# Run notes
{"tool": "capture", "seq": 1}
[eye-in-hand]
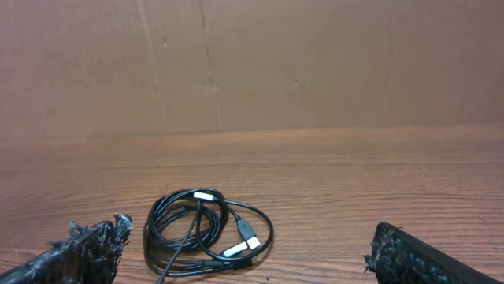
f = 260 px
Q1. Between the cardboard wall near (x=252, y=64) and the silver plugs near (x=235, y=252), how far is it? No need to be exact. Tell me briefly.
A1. Looks like 0.41m.

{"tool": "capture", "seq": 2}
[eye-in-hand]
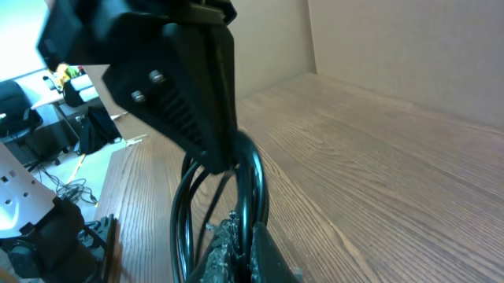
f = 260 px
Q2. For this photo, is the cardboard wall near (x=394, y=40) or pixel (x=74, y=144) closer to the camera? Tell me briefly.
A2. the cardboard wall near (x=394, y=40)

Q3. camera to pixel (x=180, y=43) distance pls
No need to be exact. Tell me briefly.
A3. 0.12m or so.

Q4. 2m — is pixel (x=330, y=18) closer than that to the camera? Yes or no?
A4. Yes.

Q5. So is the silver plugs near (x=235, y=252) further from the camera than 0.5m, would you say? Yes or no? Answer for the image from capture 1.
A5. No.

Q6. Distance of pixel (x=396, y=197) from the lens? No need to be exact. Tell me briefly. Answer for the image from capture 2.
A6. Roughly 0.41m.

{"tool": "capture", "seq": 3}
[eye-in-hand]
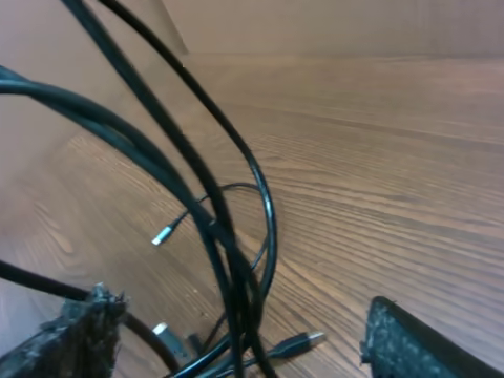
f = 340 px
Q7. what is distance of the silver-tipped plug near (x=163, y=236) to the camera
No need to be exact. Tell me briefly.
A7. Maybe 0.45m.

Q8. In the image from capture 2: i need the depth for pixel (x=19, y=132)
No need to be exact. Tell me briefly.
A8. About 3.06m from the camera.

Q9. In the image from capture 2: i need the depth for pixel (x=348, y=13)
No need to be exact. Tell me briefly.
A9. 0.72m.

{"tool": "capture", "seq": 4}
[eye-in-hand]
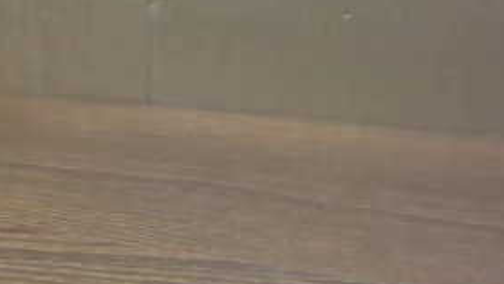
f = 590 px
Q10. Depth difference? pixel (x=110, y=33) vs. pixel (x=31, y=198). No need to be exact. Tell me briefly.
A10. Around 0.16m, I think.

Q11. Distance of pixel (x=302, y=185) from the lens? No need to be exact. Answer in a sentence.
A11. It's about 0.51m away.

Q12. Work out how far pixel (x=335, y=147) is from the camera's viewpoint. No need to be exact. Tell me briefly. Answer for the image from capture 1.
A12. Somewhere near 0.53m.

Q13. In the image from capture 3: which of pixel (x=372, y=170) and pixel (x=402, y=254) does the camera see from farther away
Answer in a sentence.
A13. My answer is pixel (x=372, y=170).

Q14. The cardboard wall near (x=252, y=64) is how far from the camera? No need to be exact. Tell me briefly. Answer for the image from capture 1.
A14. 0.58m, roughly.

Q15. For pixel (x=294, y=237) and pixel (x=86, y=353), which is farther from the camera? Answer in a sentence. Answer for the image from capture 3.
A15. Pixel (x=294, y=237) sits farther back.

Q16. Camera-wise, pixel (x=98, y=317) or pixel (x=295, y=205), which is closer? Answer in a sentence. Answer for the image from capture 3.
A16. Pixel (x=98, y=317) is nearer the lens.

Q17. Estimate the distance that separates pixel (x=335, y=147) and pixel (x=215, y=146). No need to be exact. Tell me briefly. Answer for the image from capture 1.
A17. Best guess: 0.26m.

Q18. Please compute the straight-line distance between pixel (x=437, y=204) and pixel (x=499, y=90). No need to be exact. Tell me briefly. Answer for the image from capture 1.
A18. approx 0.39m

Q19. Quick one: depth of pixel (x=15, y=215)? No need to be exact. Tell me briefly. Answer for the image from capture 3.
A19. Looks like 0.70m.

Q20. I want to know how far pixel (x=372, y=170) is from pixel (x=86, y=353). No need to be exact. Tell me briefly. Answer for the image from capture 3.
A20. Roughly 0.36m in a straight line.

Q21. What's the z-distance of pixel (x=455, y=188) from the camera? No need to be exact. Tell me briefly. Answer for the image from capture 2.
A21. About 0.39m.

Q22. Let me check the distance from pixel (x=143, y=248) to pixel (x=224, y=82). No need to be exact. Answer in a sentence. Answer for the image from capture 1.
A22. It's about 0.40m.

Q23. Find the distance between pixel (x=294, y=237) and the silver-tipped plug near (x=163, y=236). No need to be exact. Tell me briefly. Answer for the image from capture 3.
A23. Just about 0.19m.

